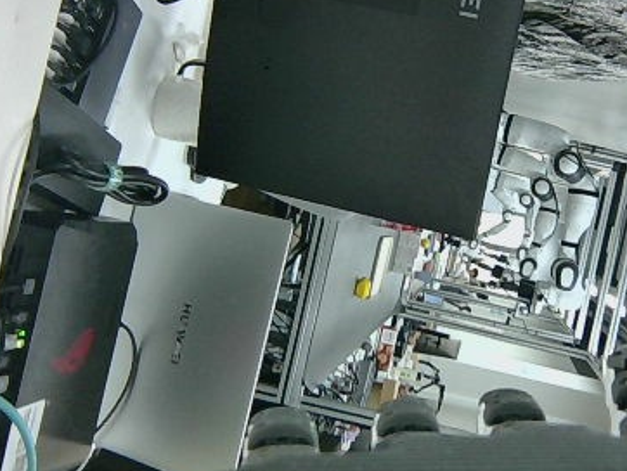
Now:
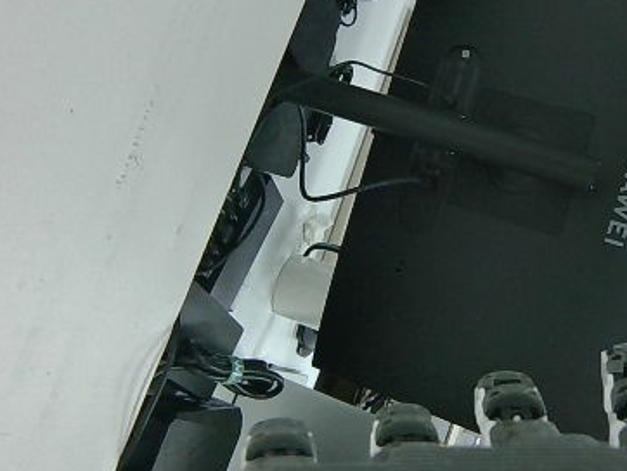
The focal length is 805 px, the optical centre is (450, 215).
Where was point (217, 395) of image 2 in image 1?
[106, 211]
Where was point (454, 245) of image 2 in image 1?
[317, 35]
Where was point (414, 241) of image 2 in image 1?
[278, 37]
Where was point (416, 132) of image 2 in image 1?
out of view
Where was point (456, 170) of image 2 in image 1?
out of view
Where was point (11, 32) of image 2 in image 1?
out of view
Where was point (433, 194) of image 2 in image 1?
out of view
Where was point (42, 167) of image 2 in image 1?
out of view
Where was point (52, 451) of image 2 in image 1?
out of view
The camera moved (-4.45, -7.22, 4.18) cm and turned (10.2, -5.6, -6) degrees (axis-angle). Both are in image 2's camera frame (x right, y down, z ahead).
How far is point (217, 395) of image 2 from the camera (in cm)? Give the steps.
In image 1: (106, 211)
Lens distortion: small
Corrected for the turn = (106, 211) rotated by (-10.2, 5.6, 6) degrees = (187, 322)
Shift in y = 322 - 395 = -73 px
Pixels from centre = 322 - 215 = 107 px
Depth = (focal length * move down - pixels from centre * move ahead) / shift = (805 * (-7.22) - 107 * 4.18) / (-73) = (-5812.1 - 447.26) / (-73) = -6259.36 / (-73) = 85.7 cm
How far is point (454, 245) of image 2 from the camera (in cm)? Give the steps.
In image 1: (317, 35)
Lens distortion: small
Corrected for the turn = (317, 35) rotated by (-10.2, 5.6, 6) degrees = (411, 174)
Shift in y = 174 - 245 = -71 px
Pixels from centre = 174 - 215 = -41 px
Depth = (focal length * move down - pixels from centre * move ahead) / shift = (805 * (-7.22) - (-41) * 4.18) / (-71) = (-5812.1 - (-171.38)) / (-71) = -5640.72 / (-71) = 79.4 cm
